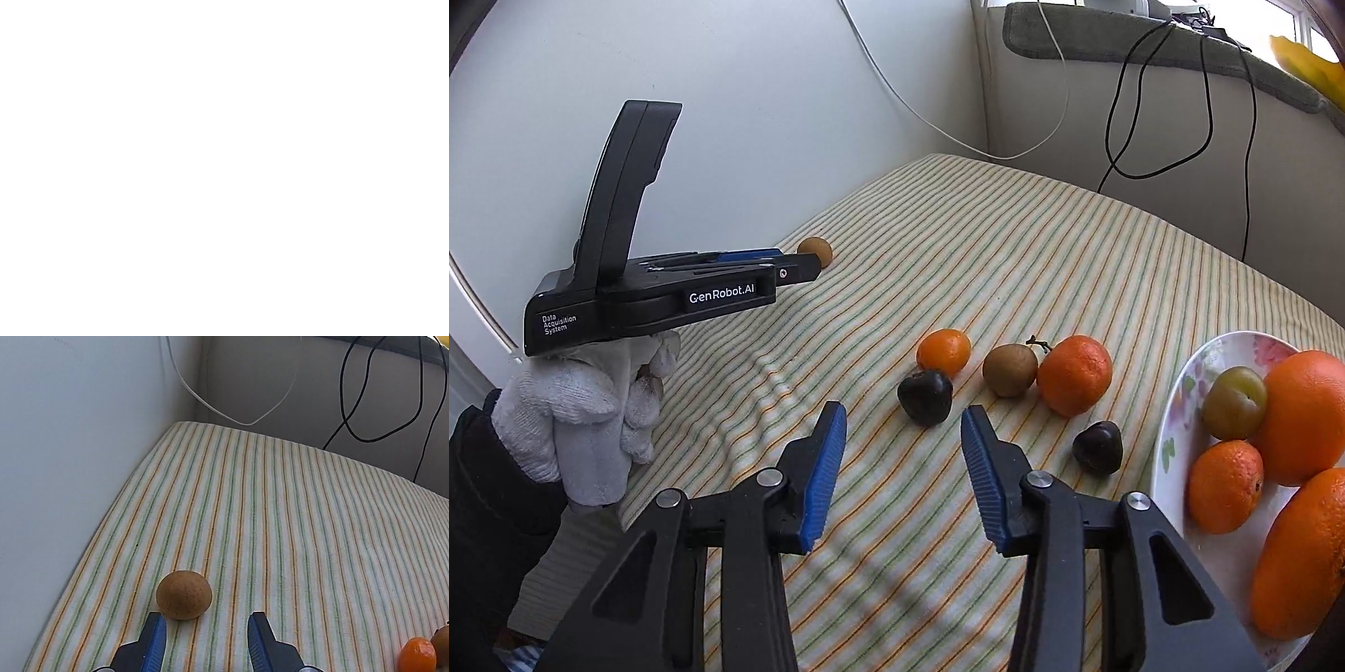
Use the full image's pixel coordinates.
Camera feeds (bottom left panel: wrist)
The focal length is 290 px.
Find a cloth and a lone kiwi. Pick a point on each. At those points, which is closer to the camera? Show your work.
Cloth: at (307, 540), depth ≈ 19.5 cm
Lone kiwi: at (183, 595), depth ≈ 13.8 cm
Compare the depths: 13.8 < 19.5
Answer: lone kiwi
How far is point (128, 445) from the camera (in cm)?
20.2
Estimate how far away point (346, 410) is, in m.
0.351
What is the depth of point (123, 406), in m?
0.172
